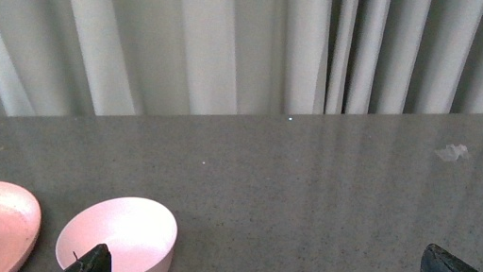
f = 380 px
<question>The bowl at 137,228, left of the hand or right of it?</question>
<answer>In the photo, the bowl at 137,228 is found to the left of the gripper.</answer>
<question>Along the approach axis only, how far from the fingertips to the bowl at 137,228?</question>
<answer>The fingertips would come level with the bowl at 137,228 after a forward move of 0.273 meters.</answer>
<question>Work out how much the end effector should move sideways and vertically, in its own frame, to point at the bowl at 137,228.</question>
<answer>To center the bowl at 137,228 on the tool axis, the gripper moves 0.124 meters to the left and 0.210 meters down.</answer>
